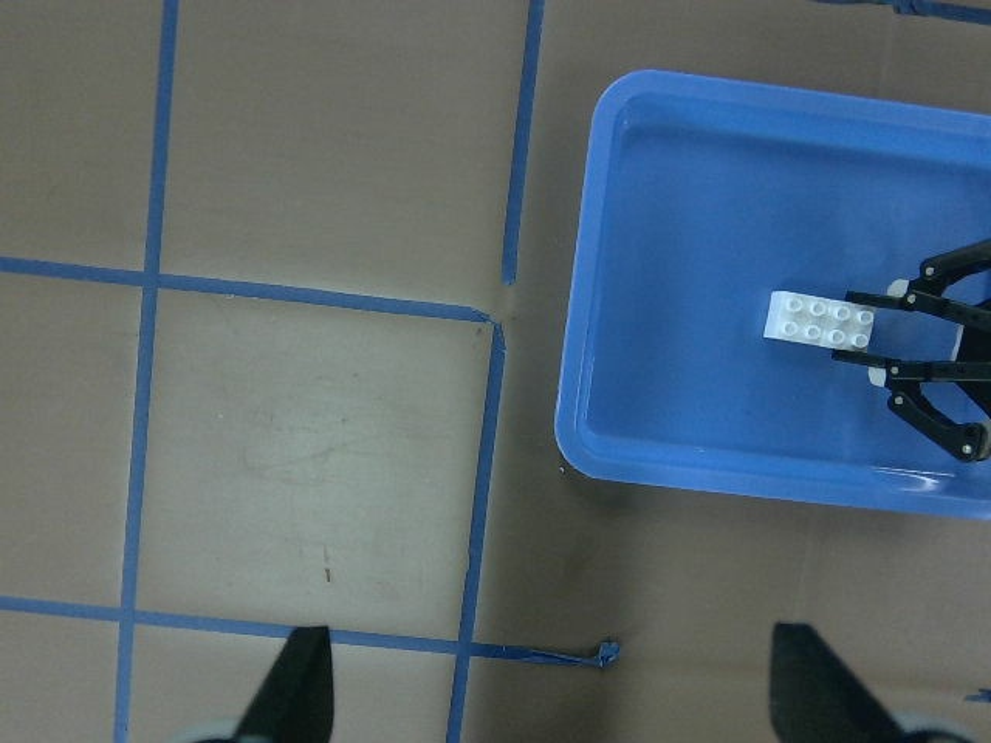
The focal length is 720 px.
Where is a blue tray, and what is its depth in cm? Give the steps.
Location: (734, 192)
Edges: (770, 495), (813, 94)
Apparent size = sqrt((813 - 770)^2 + (495 - 94)^2) = 403 px
True size ≈ 26.4 cm
Distance from the camera = focal length * true size / apparent size = 720 * 26.4 / 403 = 47.2 cm
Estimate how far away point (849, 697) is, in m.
0.116
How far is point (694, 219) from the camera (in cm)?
49.5
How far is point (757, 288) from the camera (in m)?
0.500
